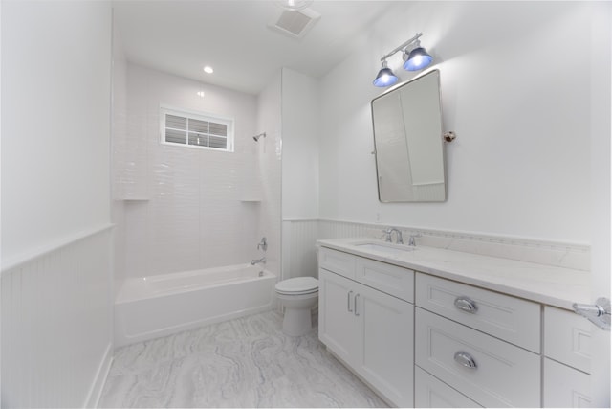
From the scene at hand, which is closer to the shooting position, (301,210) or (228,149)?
(301,210)

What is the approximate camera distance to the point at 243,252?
10.9 feet

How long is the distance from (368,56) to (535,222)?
1889 mm

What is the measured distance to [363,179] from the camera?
2.23 meters

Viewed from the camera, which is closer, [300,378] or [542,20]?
[542,20]

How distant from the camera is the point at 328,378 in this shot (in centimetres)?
156

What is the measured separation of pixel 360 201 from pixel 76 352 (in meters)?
2.16

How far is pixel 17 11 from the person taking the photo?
0.67 m

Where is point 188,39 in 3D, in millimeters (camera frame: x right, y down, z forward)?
(-1131, -1588, 2178)

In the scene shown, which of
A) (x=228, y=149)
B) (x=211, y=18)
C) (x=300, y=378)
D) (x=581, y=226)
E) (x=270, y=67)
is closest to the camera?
(x=581, y=226)

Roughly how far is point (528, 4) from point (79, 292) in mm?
2738

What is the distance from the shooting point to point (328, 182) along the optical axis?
106 inches

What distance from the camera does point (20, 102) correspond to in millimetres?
671

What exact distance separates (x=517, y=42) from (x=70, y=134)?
2.30 meters

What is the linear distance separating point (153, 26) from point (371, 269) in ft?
8.97

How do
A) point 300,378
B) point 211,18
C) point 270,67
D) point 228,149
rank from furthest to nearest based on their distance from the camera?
point 228,149
point 270,67
point 211,18
point 300,378

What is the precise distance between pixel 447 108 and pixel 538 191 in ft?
2.42

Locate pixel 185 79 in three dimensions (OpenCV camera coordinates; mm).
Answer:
(-1550, -1605, 2891)

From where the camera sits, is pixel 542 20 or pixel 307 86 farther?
pixel 307 86

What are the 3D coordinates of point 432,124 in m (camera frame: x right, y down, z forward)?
(0.89, -0.56, 1.59)

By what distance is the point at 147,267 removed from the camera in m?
2.70

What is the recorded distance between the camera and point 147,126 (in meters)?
2.70

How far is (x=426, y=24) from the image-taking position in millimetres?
1654
